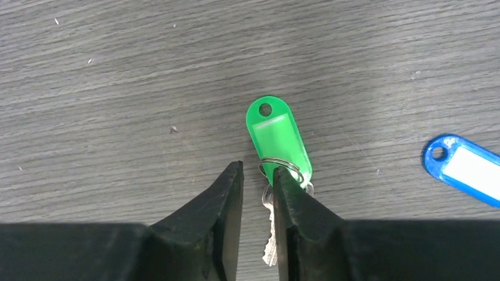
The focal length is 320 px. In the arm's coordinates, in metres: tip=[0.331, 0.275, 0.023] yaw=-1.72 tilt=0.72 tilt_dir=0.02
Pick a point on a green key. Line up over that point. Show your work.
Green key: pixel (279, 138)
Going straight down, the gripper lands at: (259, 167)
Offset right in the picture ≈ 0.011 m
Offset up in the picture ≈ 0.017 m
Picture right, in the arm's axes = (cos(yaw), sin(yaw)) = (cos(-1.72), sin(-1.72)) = (-0.149, -0.989)
Picture up, in the arm's axes = (-sin(yaw), cos(yaw)) = (0.989, -0.149)
Move = offset right * picture right + offset up * picture up = 0.011 * (-0.149, -0.989) + 0.017 * (0.989, -0.149) = (0.015, -0.013) m
Target = tip + move = (0.331, 0.275) + (0.015, -0.013) = (0.346, 0.262) m
Distance to move = sqrt(0.015^2 + (-0.013)^2) = 0.01985 m
Lined up before the move (within 0.02 m)? 0.01985 < 0.02, so yes
